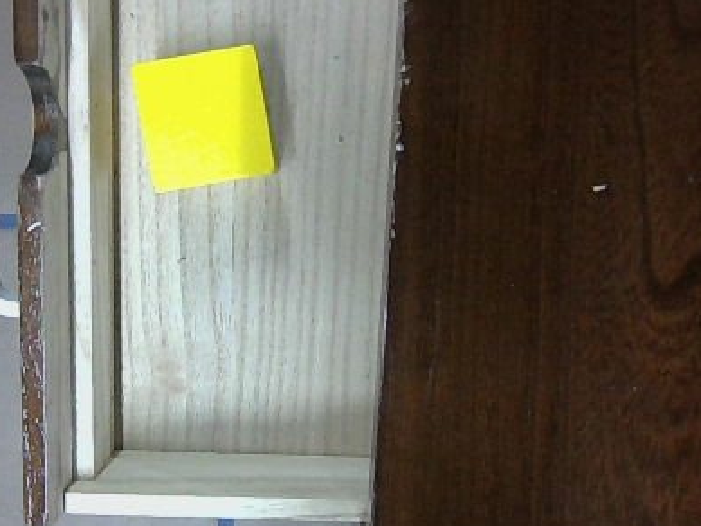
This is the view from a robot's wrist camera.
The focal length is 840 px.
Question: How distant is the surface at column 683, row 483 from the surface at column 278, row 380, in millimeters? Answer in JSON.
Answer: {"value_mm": 175}

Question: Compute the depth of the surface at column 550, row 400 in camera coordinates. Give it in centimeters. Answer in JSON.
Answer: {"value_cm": 31.0}

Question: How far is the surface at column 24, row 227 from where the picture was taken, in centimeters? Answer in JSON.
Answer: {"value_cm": 30.4}

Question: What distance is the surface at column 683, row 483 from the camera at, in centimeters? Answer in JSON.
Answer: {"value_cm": 32.0}

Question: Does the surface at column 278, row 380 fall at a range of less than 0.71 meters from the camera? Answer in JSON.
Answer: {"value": true}

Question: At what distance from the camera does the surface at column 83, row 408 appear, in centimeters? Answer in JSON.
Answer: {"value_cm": 34.9}

